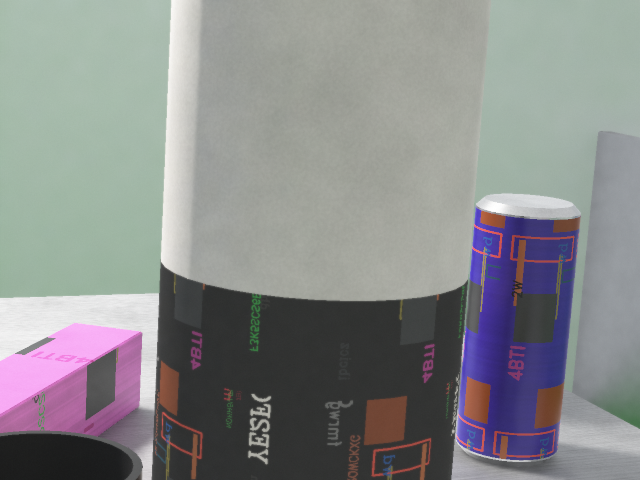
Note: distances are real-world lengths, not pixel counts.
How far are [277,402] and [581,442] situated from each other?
41.6 centimetres

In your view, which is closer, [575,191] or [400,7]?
[400,7]

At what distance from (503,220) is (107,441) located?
27.5 cm

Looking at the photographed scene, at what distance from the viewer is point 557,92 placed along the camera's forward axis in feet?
10.72

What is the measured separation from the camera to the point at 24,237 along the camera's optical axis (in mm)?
3182

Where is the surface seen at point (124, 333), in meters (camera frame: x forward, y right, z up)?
(0.726, -0.106, -0.051)

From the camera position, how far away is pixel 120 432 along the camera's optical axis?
0.70 metres

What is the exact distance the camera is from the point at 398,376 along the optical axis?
13.88 inches

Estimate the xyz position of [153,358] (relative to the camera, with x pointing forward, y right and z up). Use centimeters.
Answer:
(83.8, -10.4, -7.4)

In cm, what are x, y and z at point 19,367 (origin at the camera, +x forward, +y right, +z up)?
(65.2, -14.6, -6.2)

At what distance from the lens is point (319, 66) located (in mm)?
331

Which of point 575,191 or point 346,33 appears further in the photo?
point 575,191

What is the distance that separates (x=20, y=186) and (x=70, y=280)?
25.4cm

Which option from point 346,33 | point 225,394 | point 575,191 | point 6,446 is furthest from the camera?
point 575,191

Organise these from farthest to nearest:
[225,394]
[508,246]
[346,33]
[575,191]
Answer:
[575,191] > [508,246] > [225,394] > [346,33]

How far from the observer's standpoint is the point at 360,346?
13.62 inches

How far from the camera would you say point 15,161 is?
10.322 ft

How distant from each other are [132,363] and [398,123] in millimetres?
416

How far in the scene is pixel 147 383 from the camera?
785 mm

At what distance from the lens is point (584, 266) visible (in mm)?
3360

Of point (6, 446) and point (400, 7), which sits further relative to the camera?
point (6, 446)

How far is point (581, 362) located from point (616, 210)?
1.350ft
